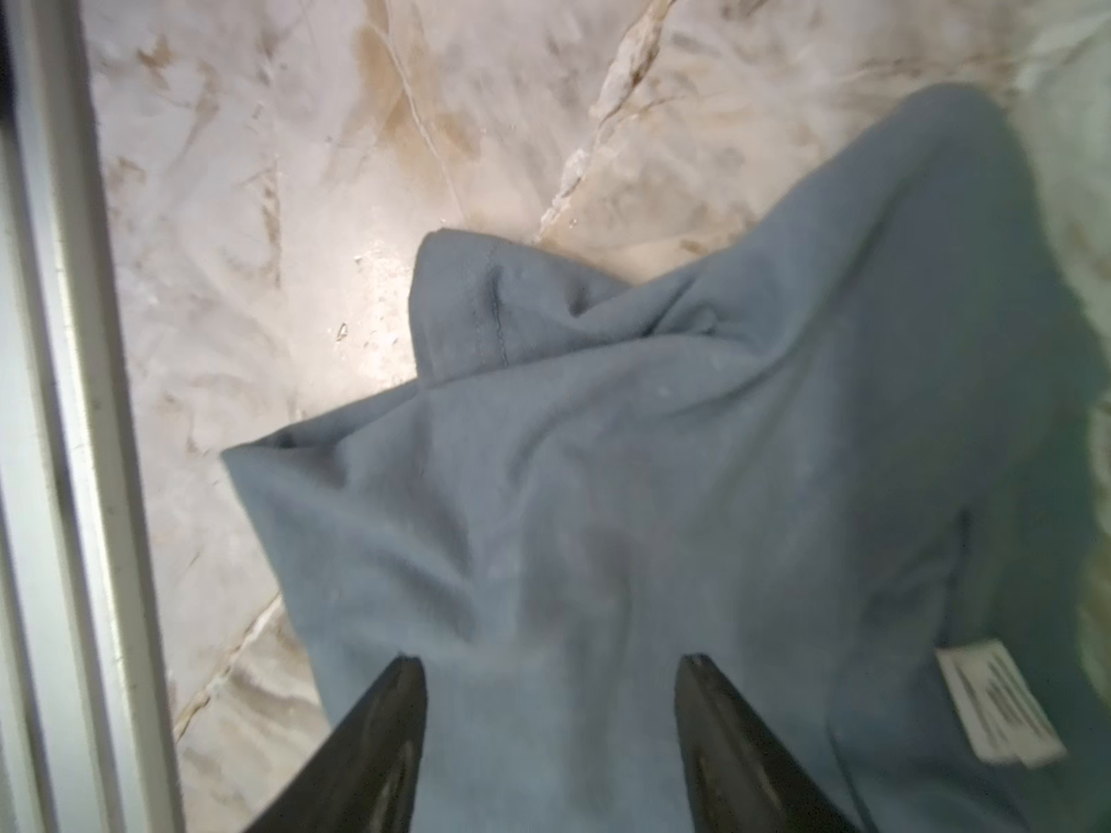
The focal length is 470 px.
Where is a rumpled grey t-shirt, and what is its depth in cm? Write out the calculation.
Location: (689, 468)
Opposite edges: (312, 666), (1087, 441)
Size in pixels = sqrt((1087 - 312)^2 + (666 - 441)^2) = 807 px
Actual size ≈ 24.6 cm
Distance = focal length * actual size / size in pixels = 470 * 24.6 / 807 = 14.3 cm
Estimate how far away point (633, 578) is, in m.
0.144
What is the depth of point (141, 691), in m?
0.177
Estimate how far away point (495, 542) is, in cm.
14.7
